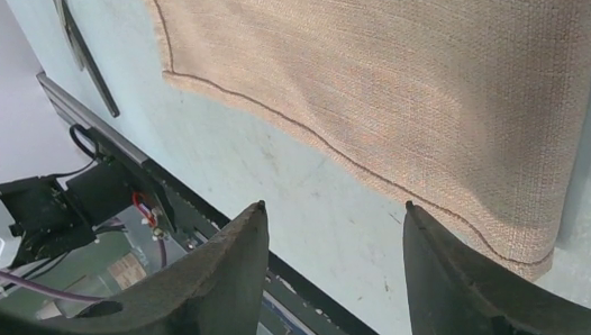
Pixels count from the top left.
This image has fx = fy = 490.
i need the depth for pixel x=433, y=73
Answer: ~5.7 inches
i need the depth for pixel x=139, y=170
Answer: ~21.3 inches
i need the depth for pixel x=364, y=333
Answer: ~12.5 inches
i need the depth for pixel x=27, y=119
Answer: ~32.0 inches
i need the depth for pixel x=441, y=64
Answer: ~5.5 inches
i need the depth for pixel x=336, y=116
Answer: ~7.6 inches
